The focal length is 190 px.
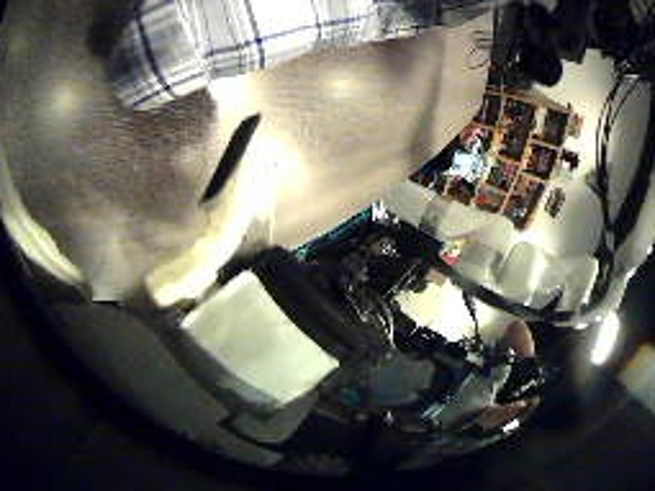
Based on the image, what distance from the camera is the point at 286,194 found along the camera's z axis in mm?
181

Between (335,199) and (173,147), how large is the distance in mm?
174

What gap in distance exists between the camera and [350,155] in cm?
19.8

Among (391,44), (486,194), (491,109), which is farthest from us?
(486,194)

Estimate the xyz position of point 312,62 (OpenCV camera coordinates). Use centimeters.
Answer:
(-1.5, -12.9, 9.9)

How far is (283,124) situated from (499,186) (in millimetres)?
2686

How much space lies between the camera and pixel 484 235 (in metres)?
0.35

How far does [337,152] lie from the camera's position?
18.3cm

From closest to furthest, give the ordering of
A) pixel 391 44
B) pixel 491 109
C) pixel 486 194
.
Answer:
1. pixel 391 44
2. pixel 491 109
3. pixel 486 194

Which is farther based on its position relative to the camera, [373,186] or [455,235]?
[455,235]

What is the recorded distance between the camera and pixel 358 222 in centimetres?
49.8

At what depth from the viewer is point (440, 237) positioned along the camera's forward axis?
1.338ft

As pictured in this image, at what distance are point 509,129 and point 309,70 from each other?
2413mm

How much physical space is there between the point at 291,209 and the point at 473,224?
1.193 feet

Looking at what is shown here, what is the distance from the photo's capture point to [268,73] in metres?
0.09

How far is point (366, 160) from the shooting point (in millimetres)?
221

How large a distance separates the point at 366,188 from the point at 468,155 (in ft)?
4.94

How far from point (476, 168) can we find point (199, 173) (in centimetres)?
183.2

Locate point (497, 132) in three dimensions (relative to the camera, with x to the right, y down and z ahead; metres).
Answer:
(1.805, -0.891, 1.379)

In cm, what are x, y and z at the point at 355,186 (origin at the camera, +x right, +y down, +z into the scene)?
(3.6, -7.2, 24.1)

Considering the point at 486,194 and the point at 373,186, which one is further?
the point at 486,194

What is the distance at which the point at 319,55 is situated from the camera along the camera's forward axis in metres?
0.10
